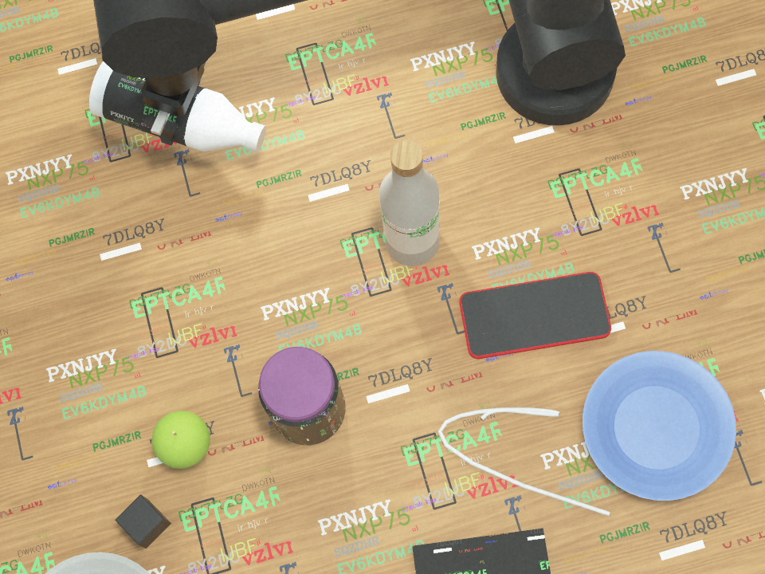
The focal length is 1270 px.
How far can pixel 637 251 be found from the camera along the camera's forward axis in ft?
4.54

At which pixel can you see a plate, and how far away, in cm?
(659,426), 131.8 cm

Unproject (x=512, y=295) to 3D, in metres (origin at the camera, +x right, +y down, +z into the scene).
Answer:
(0.140, 0.009, 1.365)

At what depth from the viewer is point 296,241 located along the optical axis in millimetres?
1405

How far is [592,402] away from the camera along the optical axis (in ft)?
4.32

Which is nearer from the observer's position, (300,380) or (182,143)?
(300,380)

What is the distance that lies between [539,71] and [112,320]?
530mm

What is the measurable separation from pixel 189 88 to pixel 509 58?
0.37 metres

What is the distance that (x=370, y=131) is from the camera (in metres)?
1.44

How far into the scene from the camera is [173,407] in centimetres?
135.3

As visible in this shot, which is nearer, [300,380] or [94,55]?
[300,380]

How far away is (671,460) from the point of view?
130.7 cm

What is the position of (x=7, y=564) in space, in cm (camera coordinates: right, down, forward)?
(-38.7, 28.6, 131.0)

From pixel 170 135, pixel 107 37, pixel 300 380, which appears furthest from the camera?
pixel 170 135

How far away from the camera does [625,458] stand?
130.8 centimetres

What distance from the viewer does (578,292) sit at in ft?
4.47

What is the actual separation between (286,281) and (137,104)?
0.25 meters

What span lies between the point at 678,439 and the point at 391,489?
0.30m

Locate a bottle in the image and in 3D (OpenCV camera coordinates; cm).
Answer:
(409, 207), at (2.7, -7.8, 124.2)
